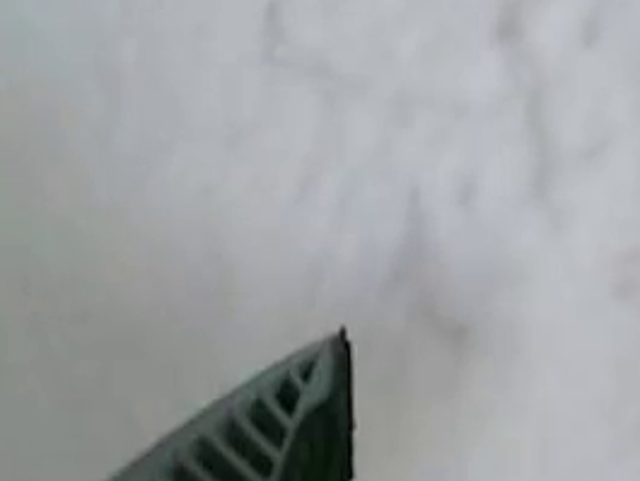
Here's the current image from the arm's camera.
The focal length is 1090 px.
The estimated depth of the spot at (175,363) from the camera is 0.21 meters.
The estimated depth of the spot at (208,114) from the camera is 0.22 meters.
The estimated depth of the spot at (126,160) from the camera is 0.22 meters.
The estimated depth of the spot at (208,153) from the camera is 0.22 meters.
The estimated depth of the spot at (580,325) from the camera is 0.19 meters.
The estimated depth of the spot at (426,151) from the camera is 0.21 meters.
